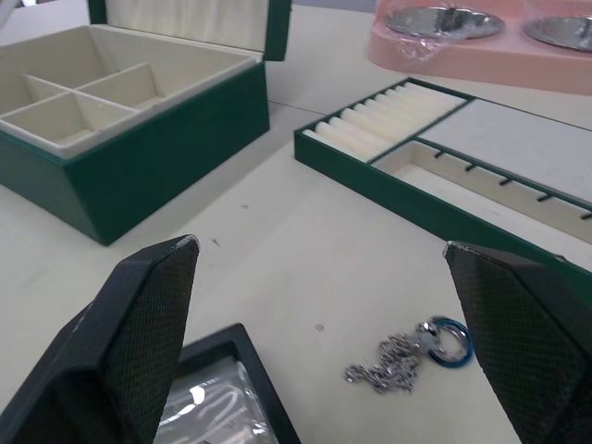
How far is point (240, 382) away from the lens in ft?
0.48

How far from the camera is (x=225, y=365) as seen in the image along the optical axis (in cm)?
14.8

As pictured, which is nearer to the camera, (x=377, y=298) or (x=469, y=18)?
(x=377, y=298)

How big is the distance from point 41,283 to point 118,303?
165 millimetres

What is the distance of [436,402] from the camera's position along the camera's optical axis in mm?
141

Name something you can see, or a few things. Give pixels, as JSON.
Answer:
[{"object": "loose chain", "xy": [403, 352]}]

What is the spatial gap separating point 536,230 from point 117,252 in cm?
24.4

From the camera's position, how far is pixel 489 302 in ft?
0.26

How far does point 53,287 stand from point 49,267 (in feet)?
0.05

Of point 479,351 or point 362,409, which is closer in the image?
point 479,351

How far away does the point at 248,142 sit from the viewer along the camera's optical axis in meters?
0.30

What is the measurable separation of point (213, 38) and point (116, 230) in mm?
204

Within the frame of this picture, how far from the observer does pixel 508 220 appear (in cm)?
21.9

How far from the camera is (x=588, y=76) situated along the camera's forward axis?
0.36 metres

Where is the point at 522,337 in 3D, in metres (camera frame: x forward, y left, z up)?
(0.069, -0.044, -0.022)

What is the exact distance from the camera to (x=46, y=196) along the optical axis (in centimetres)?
21.8

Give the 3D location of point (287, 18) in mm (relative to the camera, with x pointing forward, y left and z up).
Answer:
(279, 6, 158)

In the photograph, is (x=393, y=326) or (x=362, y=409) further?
(x=393, y=326)
